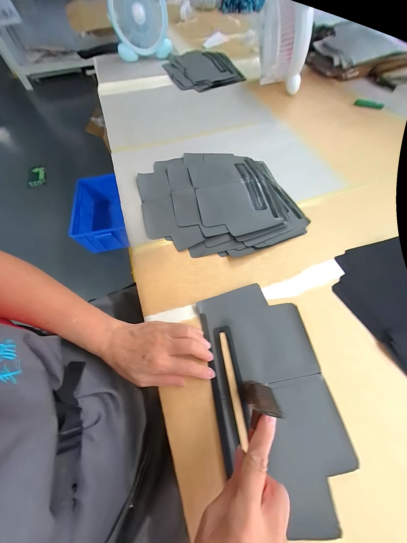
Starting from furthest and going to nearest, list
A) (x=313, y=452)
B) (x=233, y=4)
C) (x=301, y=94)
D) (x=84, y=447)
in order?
(x=233, y=4), (x=301, y=94), (x=313, y=452), (x=84, y=447)

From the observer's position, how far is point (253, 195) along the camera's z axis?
1.424 feet

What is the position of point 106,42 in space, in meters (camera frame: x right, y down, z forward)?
(-0.425, -1.005, 0.844)

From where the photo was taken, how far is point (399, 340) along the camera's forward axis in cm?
30.0

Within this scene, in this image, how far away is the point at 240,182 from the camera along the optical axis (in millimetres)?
448

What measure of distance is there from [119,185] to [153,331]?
39.0cm

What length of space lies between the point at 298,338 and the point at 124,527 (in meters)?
0.366

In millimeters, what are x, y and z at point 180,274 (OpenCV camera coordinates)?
(-43, 6, 361)

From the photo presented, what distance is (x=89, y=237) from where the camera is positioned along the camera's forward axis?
1107mm

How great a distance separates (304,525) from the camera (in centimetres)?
21.2

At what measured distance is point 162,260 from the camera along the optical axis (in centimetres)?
37.7

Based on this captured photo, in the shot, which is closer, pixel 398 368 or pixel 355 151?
pixel 398 368

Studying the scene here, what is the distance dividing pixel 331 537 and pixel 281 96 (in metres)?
1.004

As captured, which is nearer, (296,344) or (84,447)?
(84,447)

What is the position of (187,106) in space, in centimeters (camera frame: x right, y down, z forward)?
(-6.6, -67.2, 78.1)

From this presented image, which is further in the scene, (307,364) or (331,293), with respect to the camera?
(331,293)

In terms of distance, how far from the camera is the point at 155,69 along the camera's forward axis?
79.5 centimetres

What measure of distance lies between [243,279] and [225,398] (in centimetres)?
19.1

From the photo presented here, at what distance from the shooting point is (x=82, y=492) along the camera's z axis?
0.205 metres

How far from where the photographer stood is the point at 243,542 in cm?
14.5

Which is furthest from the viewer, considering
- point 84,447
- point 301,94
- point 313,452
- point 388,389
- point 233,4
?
point 233,4

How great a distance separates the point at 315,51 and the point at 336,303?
94.0 centimetres

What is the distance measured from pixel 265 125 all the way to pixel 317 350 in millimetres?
602
